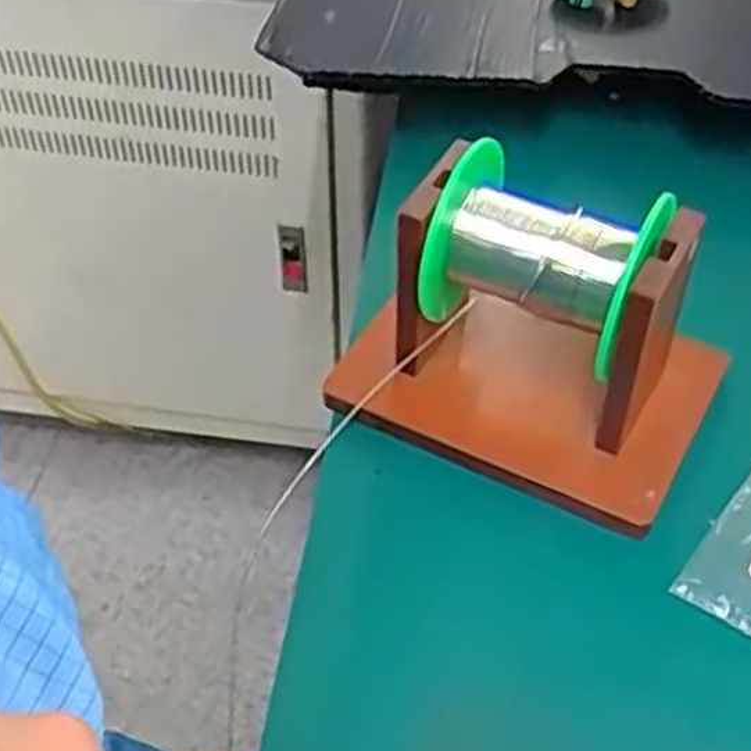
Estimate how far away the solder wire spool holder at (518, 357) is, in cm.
39.2
